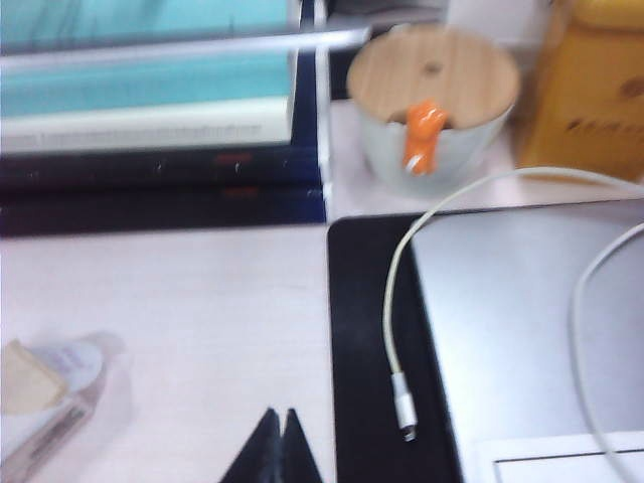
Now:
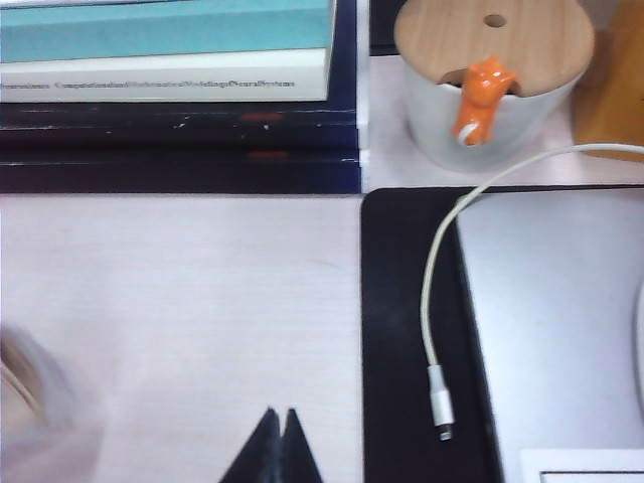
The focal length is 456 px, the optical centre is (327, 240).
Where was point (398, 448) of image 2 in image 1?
[368, 451]
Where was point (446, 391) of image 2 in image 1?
[408, 396]
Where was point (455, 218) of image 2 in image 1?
[410, 240]
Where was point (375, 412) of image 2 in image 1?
[346, 420]
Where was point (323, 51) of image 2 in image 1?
[285, 99]
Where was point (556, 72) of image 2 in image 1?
[486, 109]
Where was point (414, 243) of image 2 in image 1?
[376, 264]
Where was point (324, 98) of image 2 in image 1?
[288, 139]
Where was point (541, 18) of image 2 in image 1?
[473, 63]
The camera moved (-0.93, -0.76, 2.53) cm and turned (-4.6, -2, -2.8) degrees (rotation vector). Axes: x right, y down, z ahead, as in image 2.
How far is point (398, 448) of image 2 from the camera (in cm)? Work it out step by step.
Same point in image 1: (368, 451)
Lens distortion: small
Corrected for the turn = (368, 451) rotated by (4.6, 2, 2.8) degrees = (373, 411)
Shift in y = 411 - 448 = -37 px
Pixels from centre = 411 - 240 = 171 px
Depth = (focal length * move down - pixels from centre * move ahead) / shift = (456 * (-0.76) - 171 * 2.53) / (-37) = (-346.56 - 432.63) / (-37) = -779.19 / (-37) = 21.1 cm
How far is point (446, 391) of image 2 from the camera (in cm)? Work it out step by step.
Same point in image 1: (408, 396)
Lens distortion: small
Corrected for the turn = (408, 396) rotated by (4.6, 2, 2.8) degrees = (416, 361)
Shift in x = 416 - 446 = -30 px
Pixels from centre = 416 - 327 = 89 px
Depth = (focal length * move right - pixels from centre * move ahead) / shift = (456 * (-0.93) - 89 * 2.53) / (-30) = (-424.08 - 225.17) / (-30) = -649.25 / (-30) = 21.6 cm
